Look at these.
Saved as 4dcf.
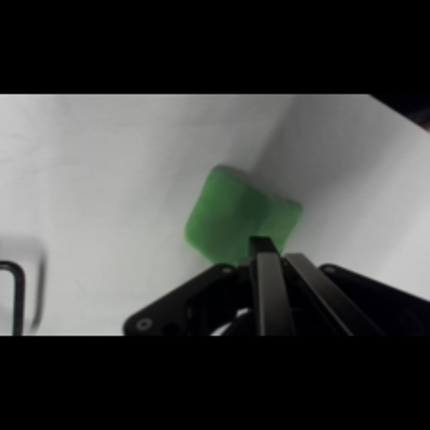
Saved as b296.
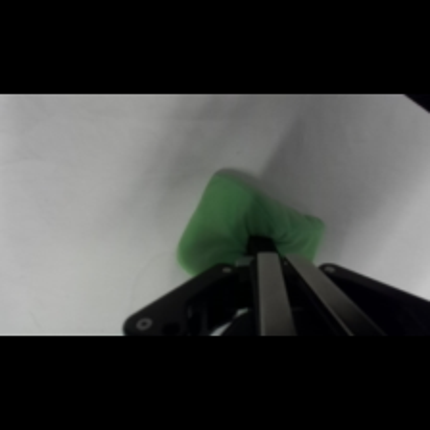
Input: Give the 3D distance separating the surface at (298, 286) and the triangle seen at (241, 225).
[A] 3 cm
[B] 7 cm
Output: [B]
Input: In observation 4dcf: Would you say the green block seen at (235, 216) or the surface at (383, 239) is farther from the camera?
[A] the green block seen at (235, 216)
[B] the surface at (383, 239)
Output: [B]
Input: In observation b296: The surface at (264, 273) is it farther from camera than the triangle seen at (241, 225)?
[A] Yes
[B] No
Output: [B]
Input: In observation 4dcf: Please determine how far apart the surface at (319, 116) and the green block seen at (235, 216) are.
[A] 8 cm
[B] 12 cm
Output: [B]
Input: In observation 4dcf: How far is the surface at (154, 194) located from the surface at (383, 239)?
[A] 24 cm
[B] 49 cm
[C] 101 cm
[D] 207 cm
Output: [A]
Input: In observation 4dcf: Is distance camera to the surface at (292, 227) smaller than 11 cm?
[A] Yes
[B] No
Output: [B]
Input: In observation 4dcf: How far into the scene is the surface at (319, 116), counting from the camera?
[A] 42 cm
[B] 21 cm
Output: [B]
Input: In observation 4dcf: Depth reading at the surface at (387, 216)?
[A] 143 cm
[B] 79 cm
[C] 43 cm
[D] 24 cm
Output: [D]
